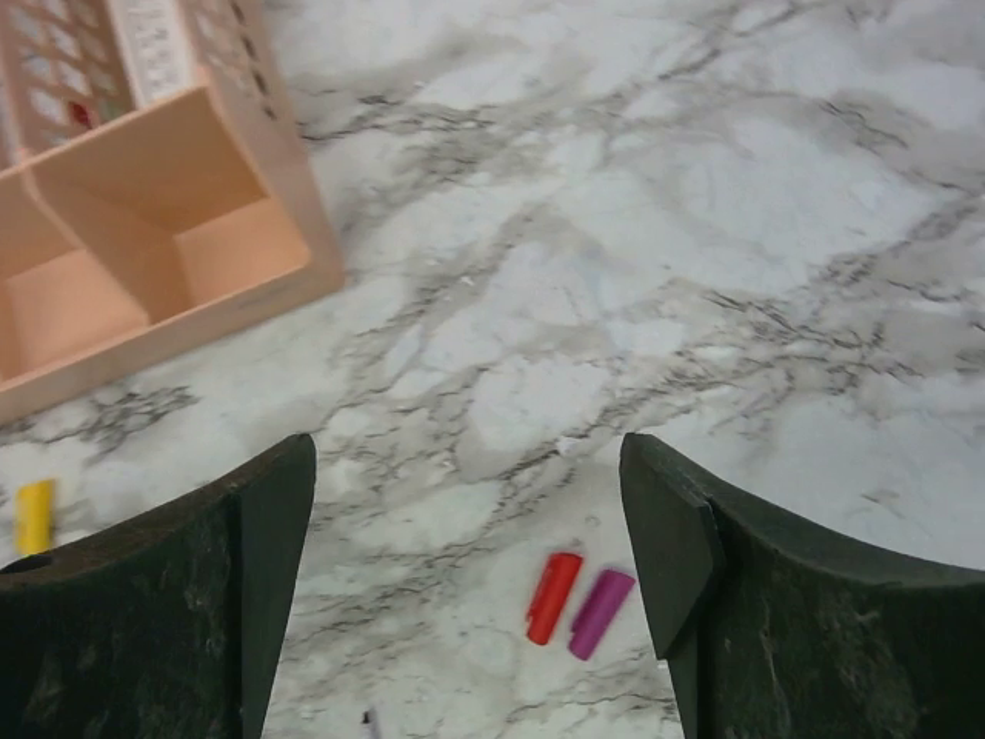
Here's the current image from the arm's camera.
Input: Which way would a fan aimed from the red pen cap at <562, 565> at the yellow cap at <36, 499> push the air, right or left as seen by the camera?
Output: left
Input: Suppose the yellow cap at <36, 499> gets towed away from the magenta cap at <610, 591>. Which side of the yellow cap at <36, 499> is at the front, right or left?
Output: left
